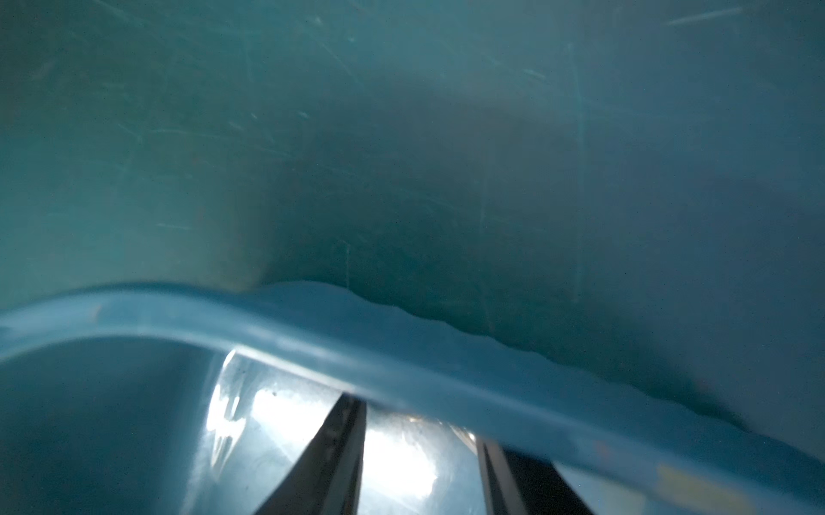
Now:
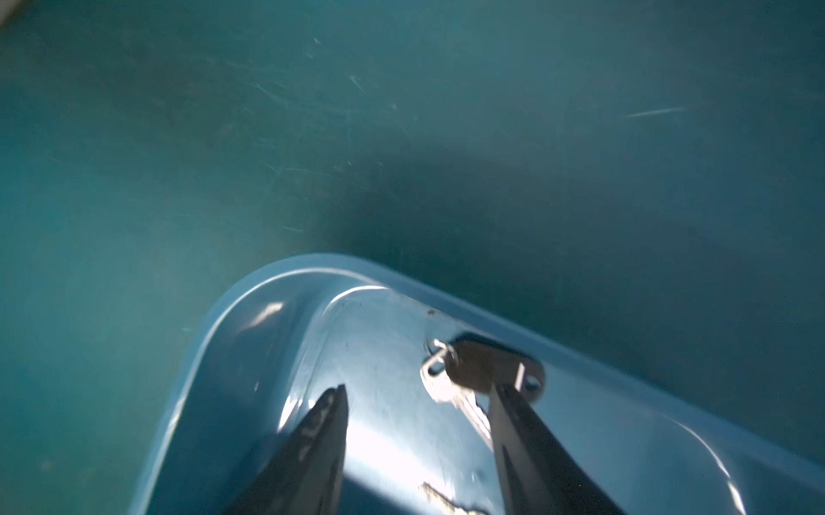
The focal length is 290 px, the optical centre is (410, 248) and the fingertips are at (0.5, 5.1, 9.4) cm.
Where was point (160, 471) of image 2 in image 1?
out of view
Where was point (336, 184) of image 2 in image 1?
[236, 151]
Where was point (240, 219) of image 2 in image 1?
[83, 217]
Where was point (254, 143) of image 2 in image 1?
[94, 91]
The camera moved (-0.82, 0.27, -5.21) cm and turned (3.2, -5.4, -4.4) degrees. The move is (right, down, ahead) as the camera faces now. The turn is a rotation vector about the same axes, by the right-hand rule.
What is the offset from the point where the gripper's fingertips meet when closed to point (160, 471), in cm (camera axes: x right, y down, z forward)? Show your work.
In image 1: out of view, so can't triangulate
Depth ~ 9.8 cm
Right of the camera ~ -8.5 cm
Down from the camera ~ 7.1 cm
From the fingertips = (right, down, depth) - fingertips = (-8.5, 7.1, 9.8) - (0.5, 5.1, 9.4) = (-9.0, 2.0, 0.4) cm
Is that point where the fingertips would close? no
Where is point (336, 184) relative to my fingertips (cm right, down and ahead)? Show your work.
In image 1: (236, 151)
Lens distortion: small
Corrected for the turn = (236, 151) rotated by (-3.2, 5.4, 4.4) degrees = (281, 162)
Shift in x = 281 - 336 = -55 px
Pixels from centre = 281 - 410 = -129 px
Depth = (focal length * move right - pixels from centre * move ahead) / shift = (290 * (-0.82) - (-129) * (-5.21)) / (-55) = (-237.8 - 672.09) / (-55) = -909.89 / (-55) = 16.5 cm
Right of the camera ~ -4.2 cm
Down from the camera ~ -3.4 cm
From the fingertips = (right, down, depth) - fingertips = (-4.2, -3.4, 16.5) - (0.5, 5.1, 9.4) = (-4.7, -8.5, 7.1) cm
Is that point where the fingertips would close? no
